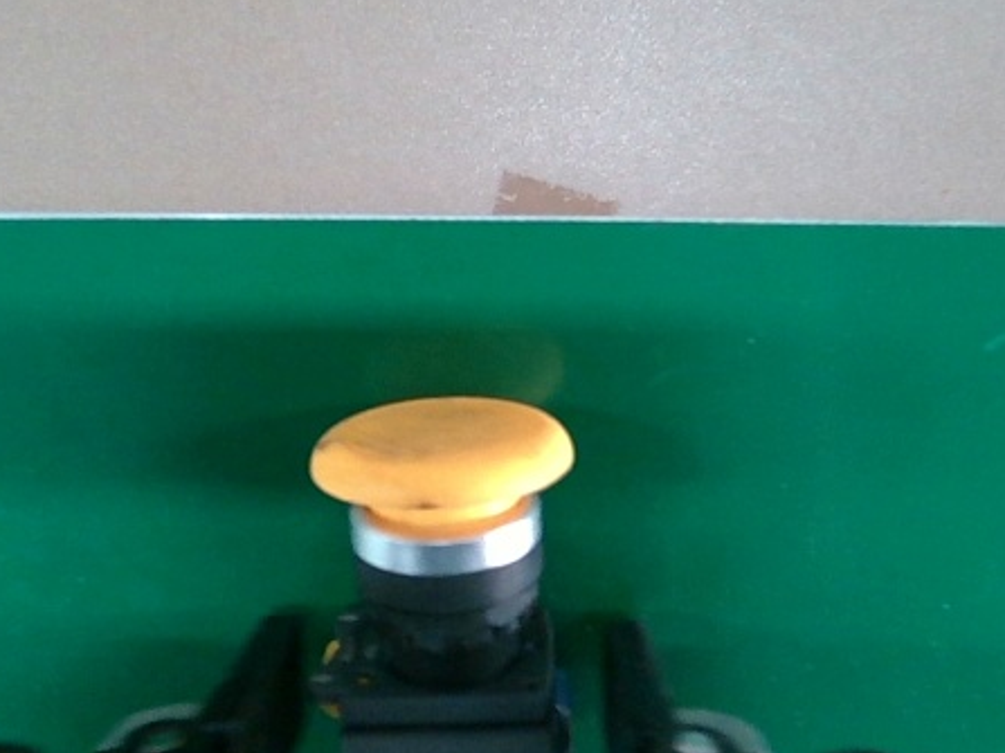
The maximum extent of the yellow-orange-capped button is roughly 38 mm.
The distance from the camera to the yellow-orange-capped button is 123 mm.
